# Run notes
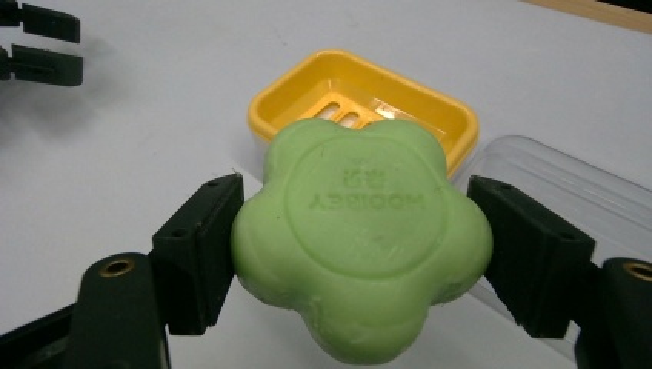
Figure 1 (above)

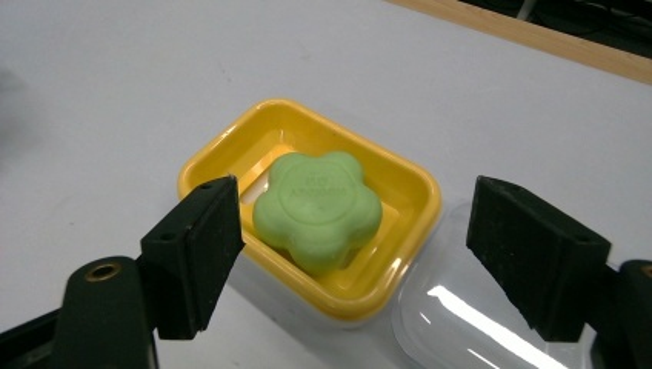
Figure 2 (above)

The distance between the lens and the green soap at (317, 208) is 6.5 inches.
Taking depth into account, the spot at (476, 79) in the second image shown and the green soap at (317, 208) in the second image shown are 7.8 inches apart.
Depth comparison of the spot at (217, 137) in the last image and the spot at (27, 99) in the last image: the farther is the spot at (27, 99) in the last image.
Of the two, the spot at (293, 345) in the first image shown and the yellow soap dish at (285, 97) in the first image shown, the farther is the yellow soap dish at (285, 97) in the first image shown.
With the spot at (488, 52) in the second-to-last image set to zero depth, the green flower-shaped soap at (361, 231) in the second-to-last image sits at -8.5 inches.
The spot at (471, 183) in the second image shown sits 8.7 inches from the camera.
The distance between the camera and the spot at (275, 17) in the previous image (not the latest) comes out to 13.2 inches.
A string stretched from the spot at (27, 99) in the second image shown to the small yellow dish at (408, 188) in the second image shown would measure 12.4 inches.
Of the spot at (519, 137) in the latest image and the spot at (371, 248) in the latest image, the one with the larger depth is the spot at (519, 137) in the latest image.
